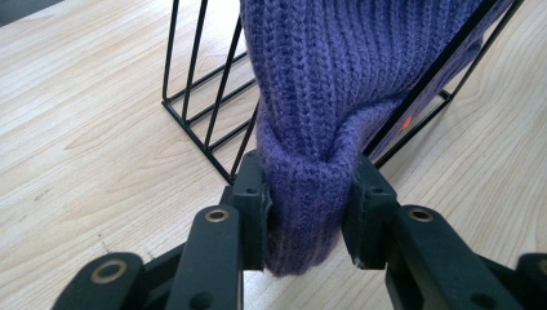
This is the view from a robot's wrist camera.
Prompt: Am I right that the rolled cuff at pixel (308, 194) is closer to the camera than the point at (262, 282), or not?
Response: yep

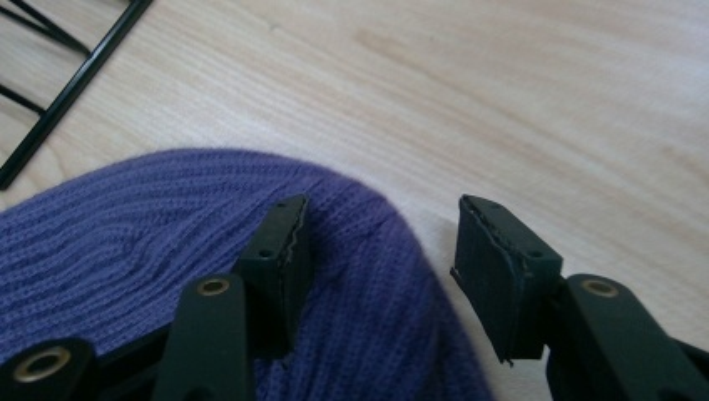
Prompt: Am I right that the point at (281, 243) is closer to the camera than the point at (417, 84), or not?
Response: yep

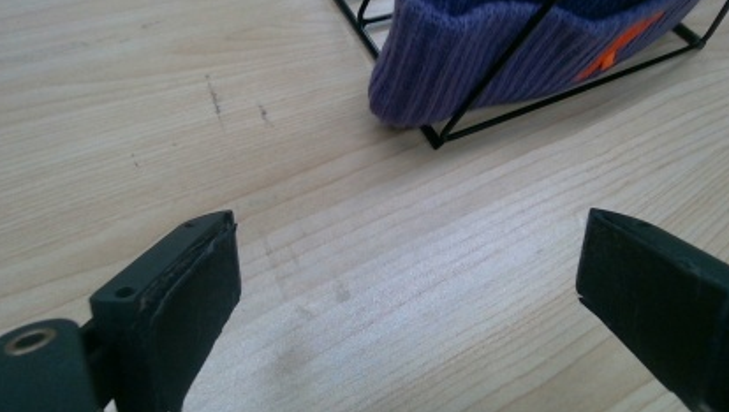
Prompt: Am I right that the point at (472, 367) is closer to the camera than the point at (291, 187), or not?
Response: yep

